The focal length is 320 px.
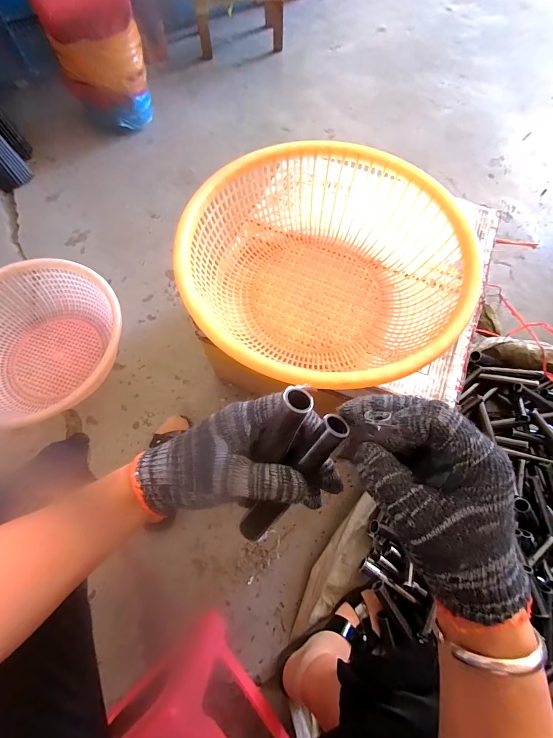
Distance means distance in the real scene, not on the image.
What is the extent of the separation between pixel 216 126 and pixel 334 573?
1423 mm

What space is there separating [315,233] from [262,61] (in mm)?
1146

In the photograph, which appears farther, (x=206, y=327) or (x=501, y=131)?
(x=501, y=131)

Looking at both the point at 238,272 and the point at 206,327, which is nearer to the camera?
the point at 206,327

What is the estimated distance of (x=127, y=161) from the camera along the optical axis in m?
1.096

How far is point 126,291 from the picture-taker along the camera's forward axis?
0.901m

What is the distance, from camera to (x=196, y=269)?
18.16 inches

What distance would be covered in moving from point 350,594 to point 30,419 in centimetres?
71.3

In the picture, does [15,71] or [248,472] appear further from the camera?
[15,71]

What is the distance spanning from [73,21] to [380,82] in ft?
3.214

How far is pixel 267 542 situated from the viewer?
681 millimetres

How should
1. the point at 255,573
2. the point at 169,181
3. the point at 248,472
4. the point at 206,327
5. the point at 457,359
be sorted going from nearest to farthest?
the point at 248,472 < the point at 206,327 < the point at 457,359 < the point at 255,573 < the point at 169,181

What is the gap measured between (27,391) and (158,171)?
0.818m

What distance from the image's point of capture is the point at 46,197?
1.017 m

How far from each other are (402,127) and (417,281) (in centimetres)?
92.8

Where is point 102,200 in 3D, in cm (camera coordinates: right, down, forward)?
(-55.1, -53.3, 102.7)

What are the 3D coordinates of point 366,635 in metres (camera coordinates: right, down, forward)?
(0.159, 0.472, 0.574)

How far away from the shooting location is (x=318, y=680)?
1.555 feet

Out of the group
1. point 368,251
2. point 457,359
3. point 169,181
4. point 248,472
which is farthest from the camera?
point 169,181

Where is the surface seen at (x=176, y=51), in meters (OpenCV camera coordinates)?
(-0.392, -1.246, 1.272)

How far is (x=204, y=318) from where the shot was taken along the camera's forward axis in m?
0.390

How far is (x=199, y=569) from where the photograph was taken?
66.5 cm

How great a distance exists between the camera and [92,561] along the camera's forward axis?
23.5cm
